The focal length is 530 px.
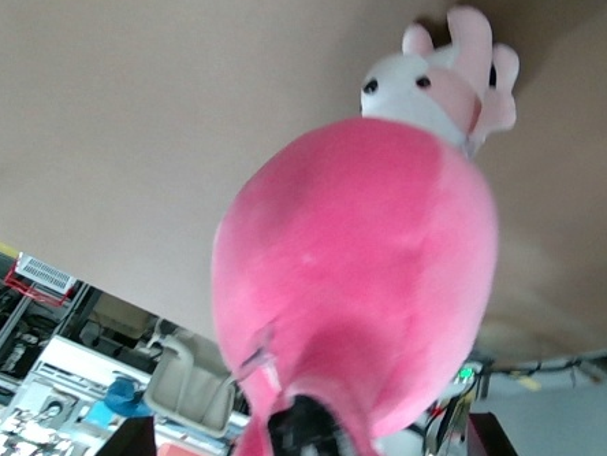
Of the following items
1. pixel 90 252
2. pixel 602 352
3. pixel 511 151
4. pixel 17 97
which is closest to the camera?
pixel 511 151

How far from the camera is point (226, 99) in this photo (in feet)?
2.291

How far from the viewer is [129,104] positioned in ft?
2.554

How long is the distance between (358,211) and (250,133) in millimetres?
492

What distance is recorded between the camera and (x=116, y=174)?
3.157ft

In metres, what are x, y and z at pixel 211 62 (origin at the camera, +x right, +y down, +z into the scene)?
(-0.110, -0.200, 0.650)

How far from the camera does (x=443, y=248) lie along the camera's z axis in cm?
27.6

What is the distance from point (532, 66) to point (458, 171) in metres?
0.279

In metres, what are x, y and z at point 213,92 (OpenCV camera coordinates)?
(-0.114, -0.174, 0.694)

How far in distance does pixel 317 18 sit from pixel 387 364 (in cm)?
40.6

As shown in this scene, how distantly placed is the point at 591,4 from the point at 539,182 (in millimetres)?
244

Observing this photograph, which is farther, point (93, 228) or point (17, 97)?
point (93, 228)

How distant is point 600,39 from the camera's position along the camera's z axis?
1.499 feet

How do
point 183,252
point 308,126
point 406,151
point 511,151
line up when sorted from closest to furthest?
point 406,151, point 511,151, point 308,126, point 183,252

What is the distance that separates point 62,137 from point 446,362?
82.6 centimetres

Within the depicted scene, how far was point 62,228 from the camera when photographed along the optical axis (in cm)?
126.6

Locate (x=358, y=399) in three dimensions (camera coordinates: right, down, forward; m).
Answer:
(0.024, 0.075, 0.230)

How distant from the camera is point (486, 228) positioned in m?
0.302

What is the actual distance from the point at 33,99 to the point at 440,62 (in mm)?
665

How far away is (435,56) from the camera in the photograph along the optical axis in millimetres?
468

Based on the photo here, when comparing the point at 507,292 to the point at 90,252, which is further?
the point at 90,252

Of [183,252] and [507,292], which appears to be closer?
[507,292]

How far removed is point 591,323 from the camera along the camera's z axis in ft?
2.841
